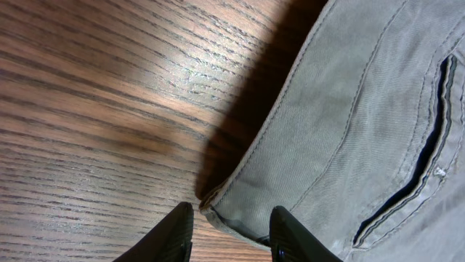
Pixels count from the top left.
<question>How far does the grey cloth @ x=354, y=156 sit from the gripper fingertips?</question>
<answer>109 mm.</answer>
